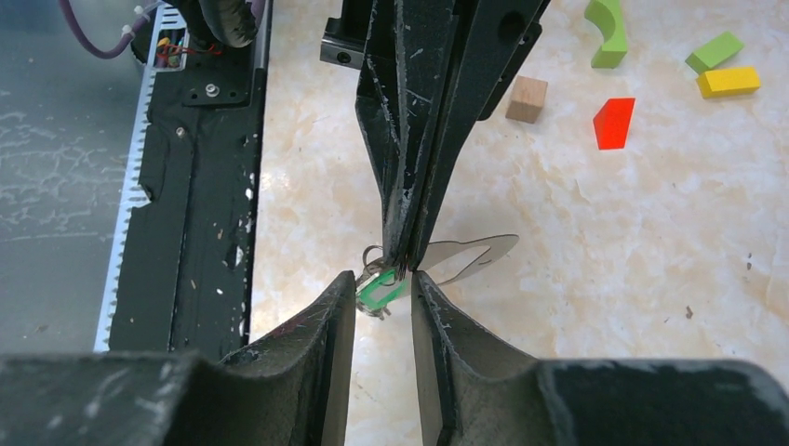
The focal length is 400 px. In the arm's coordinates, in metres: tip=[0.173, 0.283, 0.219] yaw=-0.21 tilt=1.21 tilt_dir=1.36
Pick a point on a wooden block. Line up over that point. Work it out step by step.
Wooden block: at (527, 99)
Where the gripper would land: (388, 330)
Offset right in the picture ≈ 0.130 m
Offset up in the picture ≈ 0.208 m
Picture right, in the arm's axes = (cos(yaw), sin(yaw)) = (cos(-0.21), sin(-0.21)) = (0.978, -0.208)
Picture up, in the arm's axes = (-sin(yaw), cos(yaw)) = (0.208, 0.978)
Move = offset right × picture right + offset up × picture up = 0.130 × (0.978, -0.208) + 0.208 × (0.208, 0.978) = (0.170, 0.176) m
New position = tip + move = (0.173, 0.283) + (0.170, 0.176) = (0.343, 0.459) m
Length of the move = √(0.170² + 0.176²) = 0.245 m
Lined up before the move (within 0.02 m)? 0.245 ≥ 0.02, so no
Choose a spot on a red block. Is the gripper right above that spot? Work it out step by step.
Red block: at (612, 120)
Where the gripper would land: (388, 330)
Offset right in the picture ≈ 0.211 m
Offset up in the picture ≈ 0.190 m
Picture right, in the arm's axes = (cos(yaw), sin(yaw)) = (cos(-0.21), sin(-0.21)) = (0.978, -0.208)
Picture up, in the arm's axes = (-sin(yaw), cos(yaw)) = (0.208, 0.978)
Move = offset right × picture right + offset up × picture up = 0.211 × (0.978, -0.208) + 0.190 × (0.208, 0.978) = (0.246, 0.142) m
New position = tip + move = (0.173, 0.283) + (0.246, 0.142) = (0.419, 0.425) m
Length of the move = √(0.246² + 0.142²) = 0.284 m
Lined up (within 0.02 m)? 0.284 ≥ 0.02, so no
